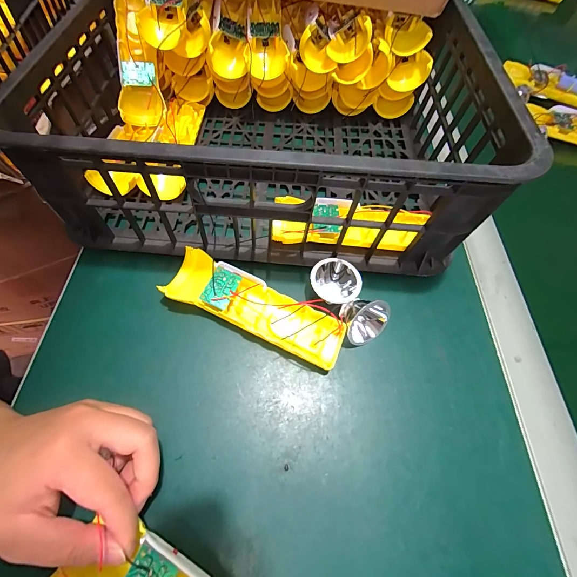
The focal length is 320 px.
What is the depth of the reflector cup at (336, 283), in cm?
28.9
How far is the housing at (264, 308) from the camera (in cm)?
28.3
